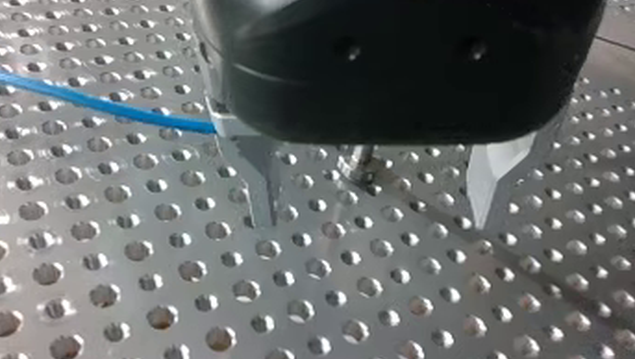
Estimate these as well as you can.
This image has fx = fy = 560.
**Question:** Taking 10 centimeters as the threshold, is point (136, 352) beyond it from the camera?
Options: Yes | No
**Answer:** Yes

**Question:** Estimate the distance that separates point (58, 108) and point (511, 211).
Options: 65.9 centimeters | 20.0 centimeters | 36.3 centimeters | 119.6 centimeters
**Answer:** 20.0 centimeters

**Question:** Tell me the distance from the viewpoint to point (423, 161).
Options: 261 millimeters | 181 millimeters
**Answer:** 261 millimeters

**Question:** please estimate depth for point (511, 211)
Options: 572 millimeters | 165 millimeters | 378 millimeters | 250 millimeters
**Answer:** 250 millimeters

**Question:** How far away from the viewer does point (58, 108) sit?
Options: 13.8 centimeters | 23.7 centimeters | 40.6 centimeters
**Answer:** 23.7 centimeters

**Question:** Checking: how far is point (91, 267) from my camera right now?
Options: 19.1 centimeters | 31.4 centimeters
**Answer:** 19.1 centimeters

